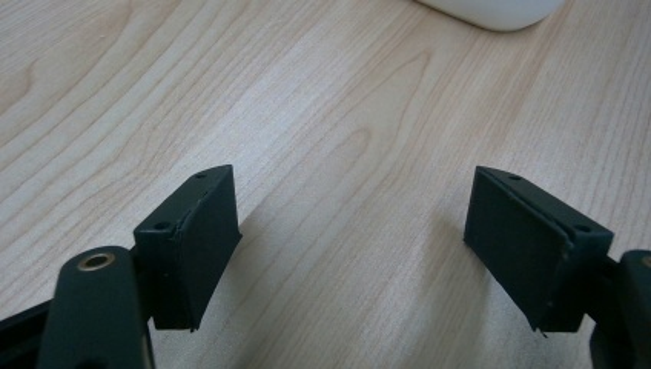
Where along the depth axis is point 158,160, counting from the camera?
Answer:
~4.6 inches
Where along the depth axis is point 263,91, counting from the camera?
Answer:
~5.1 inches
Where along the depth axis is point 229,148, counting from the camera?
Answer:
~4.7 inches
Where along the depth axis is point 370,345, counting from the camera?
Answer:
~3.5 inches
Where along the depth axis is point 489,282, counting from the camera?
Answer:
~3.8 inches
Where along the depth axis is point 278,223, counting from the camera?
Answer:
~4.2 inches
